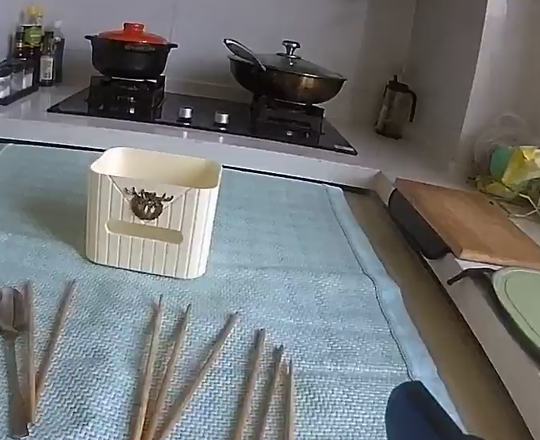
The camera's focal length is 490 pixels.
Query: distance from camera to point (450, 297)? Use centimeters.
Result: Approximately 67.0 centimeters.
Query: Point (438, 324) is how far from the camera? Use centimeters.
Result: 63.6 centimeters or so.
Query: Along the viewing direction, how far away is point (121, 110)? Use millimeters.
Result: I'd say 1163 millimeters.
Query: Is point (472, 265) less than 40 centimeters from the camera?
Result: No.
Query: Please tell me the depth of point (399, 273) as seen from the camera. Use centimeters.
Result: Close to 76.0 centimeters.
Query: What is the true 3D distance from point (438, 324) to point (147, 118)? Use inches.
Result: About 31.9 inches.
